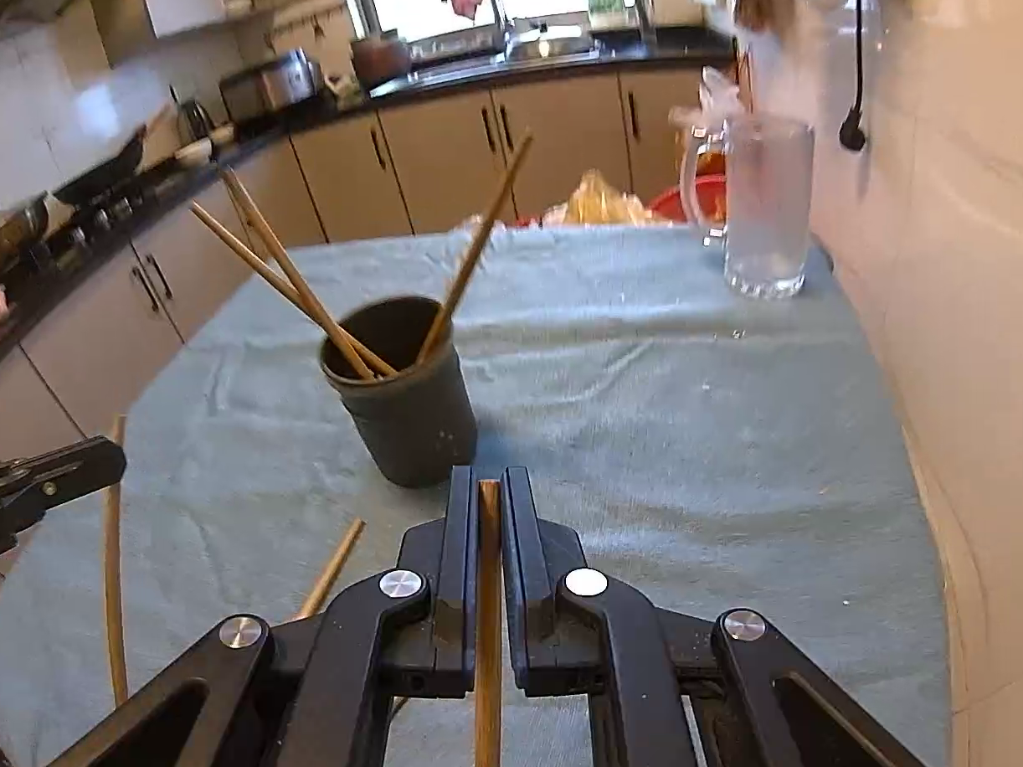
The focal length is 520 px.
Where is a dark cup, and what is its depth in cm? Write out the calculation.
Position in the image: (415, 424)
Opposite edges: (351, 417), (459, 367)
Size in the image = √((459 - 351)² + (417 - 367)²) = 119 px
Physical size ≈ 6.9 cm
Distance from the camera = focal length · physical size / size in the image = 520 · 6.9 / 119 = 30.2 cm
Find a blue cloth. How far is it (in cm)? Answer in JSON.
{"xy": [718, 443], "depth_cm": 29.8}
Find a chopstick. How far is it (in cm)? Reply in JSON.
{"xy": [453, 292], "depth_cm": 27.0}
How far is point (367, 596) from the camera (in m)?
0.074
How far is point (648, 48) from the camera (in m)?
1.260
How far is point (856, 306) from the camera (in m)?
0.555
